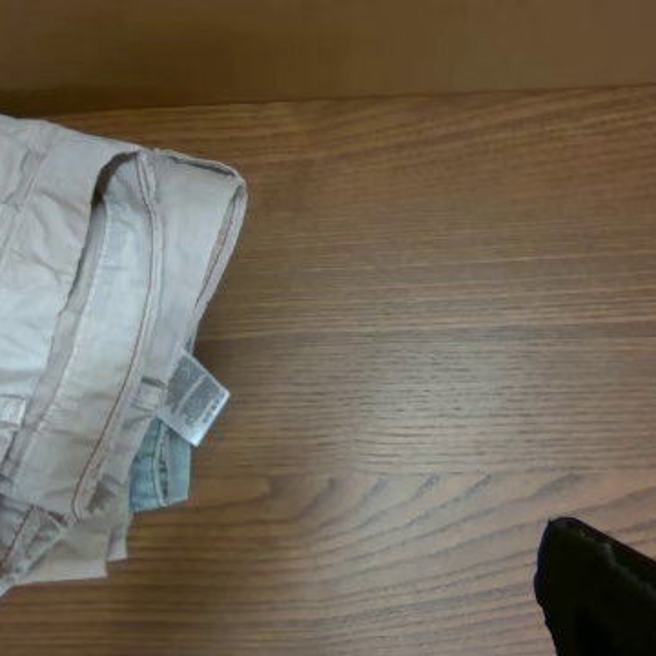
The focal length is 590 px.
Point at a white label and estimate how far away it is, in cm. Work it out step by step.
Location: (195, 394)
Endpoints: (171, 428), (207, 373)
Span in the image = sqrt((207 - 171)^2 + (428 - 373)^2) = 66 px
Physical span: about 3.6 cm
Distance from the camera = focal length * physical span / span in the image = 590 * 3.6 / 66 = 32.2 cm
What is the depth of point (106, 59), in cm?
35.5
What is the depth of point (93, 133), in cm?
41.7
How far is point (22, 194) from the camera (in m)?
0.286
